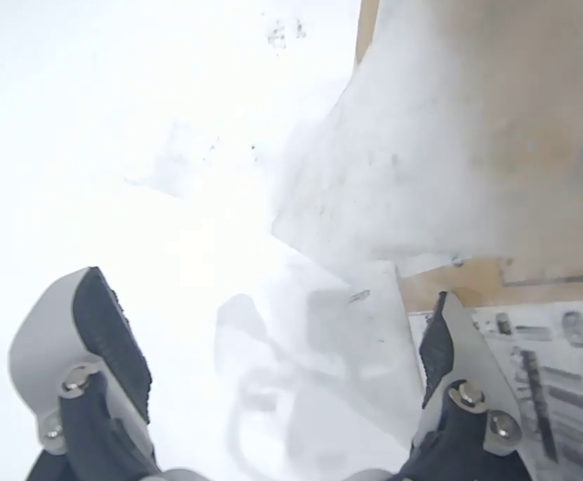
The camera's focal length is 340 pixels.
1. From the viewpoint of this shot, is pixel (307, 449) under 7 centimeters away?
No
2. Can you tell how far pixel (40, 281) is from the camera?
20.6 centimeters
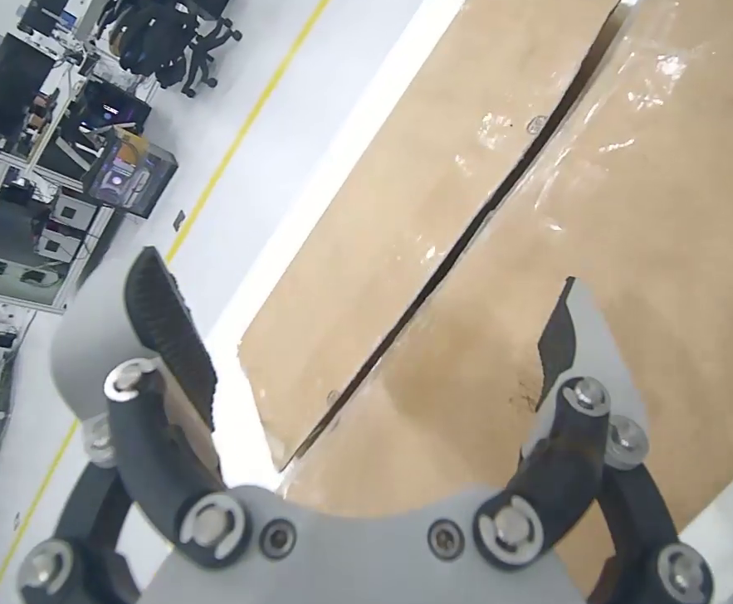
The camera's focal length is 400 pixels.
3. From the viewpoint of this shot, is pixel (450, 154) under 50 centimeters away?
Yes
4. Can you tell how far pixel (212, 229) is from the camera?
204.8 centimeters
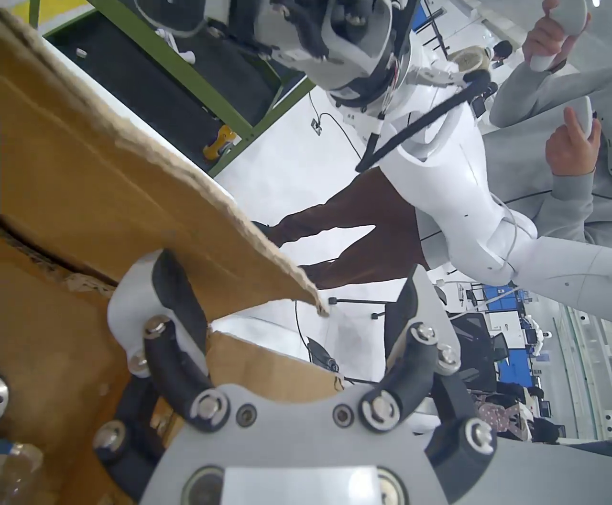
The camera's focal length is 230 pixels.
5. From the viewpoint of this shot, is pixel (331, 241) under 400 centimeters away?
Yes
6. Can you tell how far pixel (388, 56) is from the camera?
15.0 centimeters
